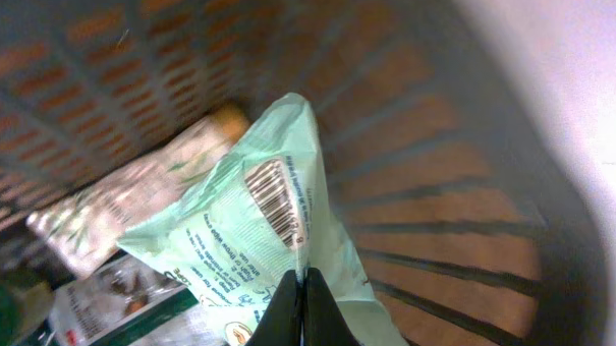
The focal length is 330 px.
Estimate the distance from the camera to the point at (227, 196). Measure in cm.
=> ~11.5 centimeters
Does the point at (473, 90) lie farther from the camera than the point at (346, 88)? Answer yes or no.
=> no
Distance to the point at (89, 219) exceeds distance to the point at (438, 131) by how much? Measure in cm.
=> ~8.8 centimeters
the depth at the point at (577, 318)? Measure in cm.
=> ~17.7 centimeters
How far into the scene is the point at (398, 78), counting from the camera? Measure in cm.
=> ~21.1 centimeters
